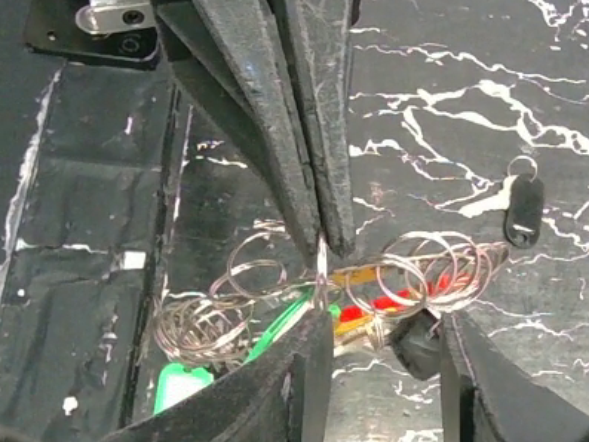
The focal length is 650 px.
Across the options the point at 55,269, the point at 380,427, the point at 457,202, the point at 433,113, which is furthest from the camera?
the point at 433,113

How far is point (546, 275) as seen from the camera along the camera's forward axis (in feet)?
1.169

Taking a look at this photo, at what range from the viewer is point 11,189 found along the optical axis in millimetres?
354

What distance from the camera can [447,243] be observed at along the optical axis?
0.360m

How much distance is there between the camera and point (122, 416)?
1.036 feet

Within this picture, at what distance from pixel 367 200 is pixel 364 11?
0.136m

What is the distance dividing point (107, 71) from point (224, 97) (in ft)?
0.751

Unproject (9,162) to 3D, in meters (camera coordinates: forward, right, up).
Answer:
(0.360, -0.142, 0.029)

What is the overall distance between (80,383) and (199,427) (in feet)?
0.852

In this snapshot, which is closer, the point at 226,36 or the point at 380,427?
the point at 226,36

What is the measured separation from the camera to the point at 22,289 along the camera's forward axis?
1.101 ft

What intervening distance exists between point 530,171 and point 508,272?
0.234ft

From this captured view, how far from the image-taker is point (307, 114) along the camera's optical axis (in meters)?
0.151

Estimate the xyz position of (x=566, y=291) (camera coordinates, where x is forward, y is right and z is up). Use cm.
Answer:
(35.3, 15.8, -4.1)

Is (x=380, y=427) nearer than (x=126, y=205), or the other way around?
(x=380, y=427)

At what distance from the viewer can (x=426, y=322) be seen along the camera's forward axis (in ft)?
1.097

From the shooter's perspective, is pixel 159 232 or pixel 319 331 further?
pixel 159 232

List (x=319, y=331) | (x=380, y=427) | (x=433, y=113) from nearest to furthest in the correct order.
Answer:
(x=319, y=331) < (x=380, y=427) < (x=433, y=113)

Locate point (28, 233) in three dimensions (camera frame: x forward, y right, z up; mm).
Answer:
(348, -129, -7)

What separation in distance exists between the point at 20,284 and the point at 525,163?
0.286m

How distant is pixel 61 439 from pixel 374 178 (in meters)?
0.205

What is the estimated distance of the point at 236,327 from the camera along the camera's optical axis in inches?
13.07

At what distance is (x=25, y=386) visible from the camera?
0.319 meters
